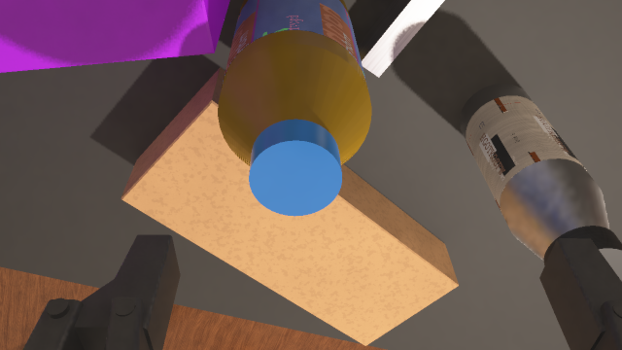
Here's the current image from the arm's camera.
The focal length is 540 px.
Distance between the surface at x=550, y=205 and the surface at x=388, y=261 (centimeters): 12.1 cm
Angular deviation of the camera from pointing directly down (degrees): 36°
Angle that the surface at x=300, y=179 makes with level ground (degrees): 0°
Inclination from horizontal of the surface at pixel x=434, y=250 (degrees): 90°
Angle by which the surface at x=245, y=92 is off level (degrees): 58°
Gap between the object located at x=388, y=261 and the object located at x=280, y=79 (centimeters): 1.3 cm
